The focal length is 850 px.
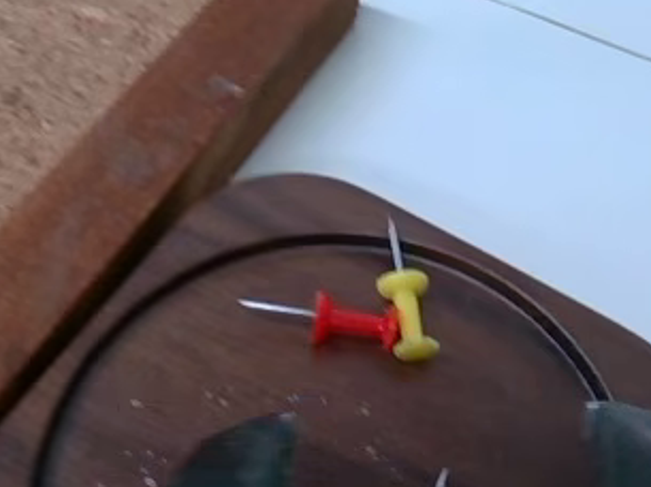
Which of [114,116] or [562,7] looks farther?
[562,7]

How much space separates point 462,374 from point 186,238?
47mm

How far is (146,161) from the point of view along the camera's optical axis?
138 millimetres

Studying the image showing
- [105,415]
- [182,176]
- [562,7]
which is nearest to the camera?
[105,415]

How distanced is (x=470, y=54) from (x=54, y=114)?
7.9 centimetres

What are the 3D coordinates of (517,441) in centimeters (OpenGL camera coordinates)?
(2.7, -2.8, -11.7)

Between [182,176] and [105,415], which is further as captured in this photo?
[182,176]

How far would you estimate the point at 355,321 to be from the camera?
12.5 centimetres

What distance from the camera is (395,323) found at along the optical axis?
125 mm

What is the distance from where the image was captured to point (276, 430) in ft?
0.290

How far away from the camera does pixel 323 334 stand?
4.90 inches

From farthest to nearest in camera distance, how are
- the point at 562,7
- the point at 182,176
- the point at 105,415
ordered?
the point at 562,7 > the point at 182,176 > the point at 105,415

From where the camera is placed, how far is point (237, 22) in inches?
6.19

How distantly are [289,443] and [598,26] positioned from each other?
4.96 inches

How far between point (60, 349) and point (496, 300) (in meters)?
0.065

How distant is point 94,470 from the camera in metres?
0.111

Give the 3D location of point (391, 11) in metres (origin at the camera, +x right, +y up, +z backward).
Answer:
(0.014, 0.046, -0.176)

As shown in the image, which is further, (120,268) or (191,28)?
(191,28)

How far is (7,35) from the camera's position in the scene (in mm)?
156

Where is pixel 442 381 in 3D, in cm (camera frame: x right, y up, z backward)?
(1.7, -2.0, -12.2)

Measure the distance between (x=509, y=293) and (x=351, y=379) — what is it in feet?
0.093

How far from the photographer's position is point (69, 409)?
116mm

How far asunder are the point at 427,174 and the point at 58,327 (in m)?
0.070
